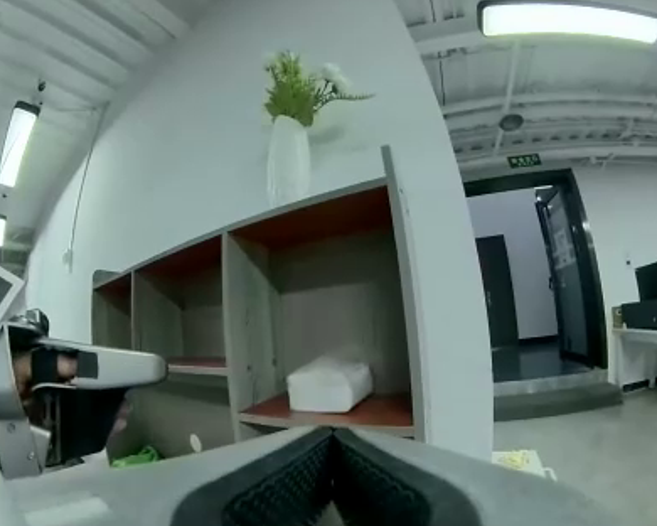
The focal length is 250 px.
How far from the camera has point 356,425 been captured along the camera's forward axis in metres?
0.239

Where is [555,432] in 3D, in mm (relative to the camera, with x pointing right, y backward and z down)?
(1907, -1371, 1342)

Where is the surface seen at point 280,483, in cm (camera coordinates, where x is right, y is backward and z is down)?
(-1.5, -5.9, 6.5)

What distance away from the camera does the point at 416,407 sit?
0.220 meters

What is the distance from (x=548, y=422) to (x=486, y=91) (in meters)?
2.946

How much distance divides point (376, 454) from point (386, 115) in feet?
1.712

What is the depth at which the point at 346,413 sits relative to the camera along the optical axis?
279 mm

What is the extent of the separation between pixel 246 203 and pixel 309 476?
54.5 centimetres

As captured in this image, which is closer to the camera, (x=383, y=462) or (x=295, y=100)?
(x=383, y=462)

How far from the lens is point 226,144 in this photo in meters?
0.627

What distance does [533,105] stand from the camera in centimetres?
171.7

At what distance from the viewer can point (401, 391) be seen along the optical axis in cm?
34.0

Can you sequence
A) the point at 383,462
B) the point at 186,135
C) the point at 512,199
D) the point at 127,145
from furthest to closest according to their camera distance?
the point at 512,199 → the point at 127,145 → the point at 186,135 → the point at 383,462

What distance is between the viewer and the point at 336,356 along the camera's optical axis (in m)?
0.399

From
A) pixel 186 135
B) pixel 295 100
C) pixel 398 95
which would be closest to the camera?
pixel 295 100

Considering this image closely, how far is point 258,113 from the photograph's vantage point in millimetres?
601

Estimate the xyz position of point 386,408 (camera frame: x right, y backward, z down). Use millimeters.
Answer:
(73, -280, 181)

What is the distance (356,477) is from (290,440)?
0.030 metres

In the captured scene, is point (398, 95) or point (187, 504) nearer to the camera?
point (187, 504)

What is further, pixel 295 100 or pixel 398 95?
pixel 398 95

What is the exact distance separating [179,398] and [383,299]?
0.568m

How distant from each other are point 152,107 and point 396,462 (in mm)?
1433

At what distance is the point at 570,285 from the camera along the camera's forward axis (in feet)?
7.946
